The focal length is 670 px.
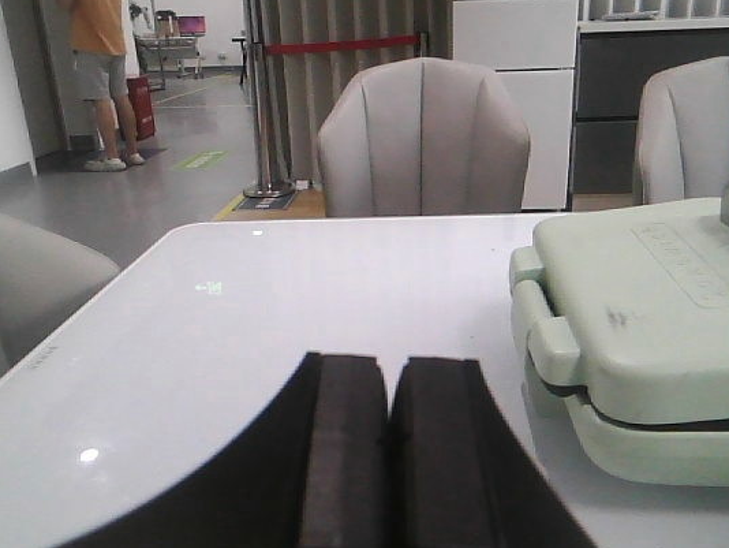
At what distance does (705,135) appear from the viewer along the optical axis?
4.198ft

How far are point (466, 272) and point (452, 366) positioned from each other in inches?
24.75

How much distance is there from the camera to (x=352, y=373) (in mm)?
110

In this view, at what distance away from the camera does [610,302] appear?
39.8 centimetres

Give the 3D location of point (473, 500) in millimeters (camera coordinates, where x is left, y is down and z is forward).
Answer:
(-13, 26, 78)

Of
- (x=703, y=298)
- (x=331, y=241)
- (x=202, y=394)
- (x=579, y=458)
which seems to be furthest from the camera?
(x=331, y=241)

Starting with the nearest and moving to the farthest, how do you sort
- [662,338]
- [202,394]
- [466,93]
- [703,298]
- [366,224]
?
[662,338] → [703,298] → [202,394] → [366,224] → [466,93]

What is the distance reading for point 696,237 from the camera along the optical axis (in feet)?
1.520

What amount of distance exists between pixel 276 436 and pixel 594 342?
31.1cm

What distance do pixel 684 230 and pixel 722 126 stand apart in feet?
3.191

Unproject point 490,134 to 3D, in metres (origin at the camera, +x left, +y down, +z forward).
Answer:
(-0.285, -0.315, 1.492)

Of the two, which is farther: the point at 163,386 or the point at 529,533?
the point at 163,386

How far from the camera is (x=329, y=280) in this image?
2.388 feet

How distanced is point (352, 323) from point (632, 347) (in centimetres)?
31.6

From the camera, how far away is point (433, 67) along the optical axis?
160.5 centimetres

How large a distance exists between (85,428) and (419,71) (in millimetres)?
1307

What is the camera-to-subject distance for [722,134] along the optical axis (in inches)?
50.78

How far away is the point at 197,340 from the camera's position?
609 mm

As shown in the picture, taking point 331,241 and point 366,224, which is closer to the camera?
point 331,241

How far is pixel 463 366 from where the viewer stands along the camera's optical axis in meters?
0.112

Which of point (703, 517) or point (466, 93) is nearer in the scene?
point (703, 517)

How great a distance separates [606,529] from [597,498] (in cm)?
2.4

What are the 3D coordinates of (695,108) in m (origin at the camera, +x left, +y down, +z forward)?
(-0.645, -0.322, 1.276)
